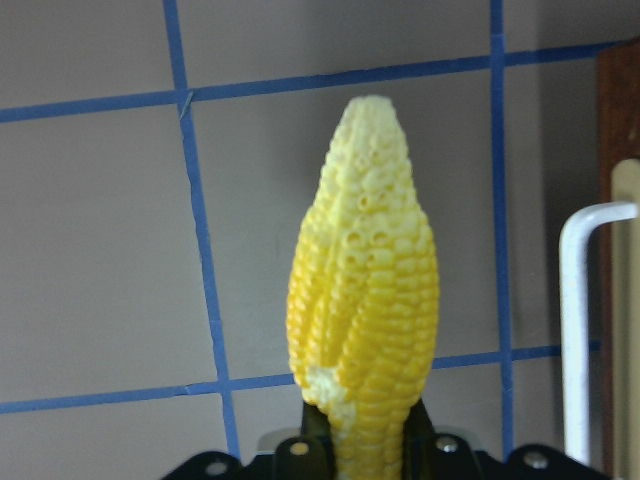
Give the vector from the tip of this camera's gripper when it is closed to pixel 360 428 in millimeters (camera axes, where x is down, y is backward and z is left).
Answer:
(-7, 36, 2)

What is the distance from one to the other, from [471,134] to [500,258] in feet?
0.340

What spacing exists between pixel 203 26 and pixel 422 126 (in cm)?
18.2

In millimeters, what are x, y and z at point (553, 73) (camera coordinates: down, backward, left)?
(-130, -356, -178)

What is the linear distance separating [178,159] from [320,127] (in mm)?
114

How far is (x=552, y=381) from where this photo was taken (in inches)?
15.78

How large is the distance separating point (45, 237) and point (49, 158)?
64 mm

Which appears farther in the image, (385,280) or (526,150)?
(526,150)

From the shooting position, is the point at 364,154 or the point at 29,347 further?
the point at 29,347

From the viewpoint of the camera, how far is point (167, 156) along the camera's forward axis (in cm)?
36.3

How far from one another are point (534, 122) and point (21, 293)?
437 mm

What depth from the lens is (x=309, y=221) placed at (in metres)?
0.126

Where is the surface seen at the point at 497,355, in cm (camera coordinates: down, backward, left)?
(9.7, -39.6, -14.9)

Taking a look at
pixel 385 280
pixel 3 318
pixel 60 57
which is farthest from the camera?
pixel 3 318

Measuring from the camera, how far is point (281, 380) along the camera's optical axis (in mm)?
399

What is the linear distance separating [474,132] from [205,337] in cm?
27.5

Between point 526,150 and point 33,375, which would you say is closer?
point 526,150

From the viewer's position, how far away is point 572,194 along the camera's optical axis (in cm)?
37.3

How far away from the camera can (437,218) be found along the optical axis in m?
0.375

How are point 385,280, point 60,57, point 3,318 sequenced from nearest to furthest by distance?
point 385,280
point 60,57
point 3,318

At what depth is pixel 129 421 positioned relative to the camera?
404mm

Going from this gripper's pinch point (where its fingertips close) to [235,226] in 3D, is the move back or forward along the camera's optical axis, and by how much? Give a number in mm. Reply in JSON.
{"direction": "forward", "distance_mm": 214}

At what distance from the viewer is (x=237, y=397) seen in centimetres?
40.1

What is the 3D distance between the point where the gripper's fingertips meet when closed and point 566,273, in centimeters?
14.5

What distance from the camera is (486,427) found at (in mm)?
407

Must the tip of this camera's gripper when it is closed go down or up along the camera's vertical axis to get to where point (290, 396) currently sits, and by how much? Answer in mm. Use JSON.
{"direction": "down", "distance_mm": 76}

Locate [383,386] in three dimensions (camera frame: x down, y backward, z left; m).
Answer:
(0.038, -0.120, -0.016)
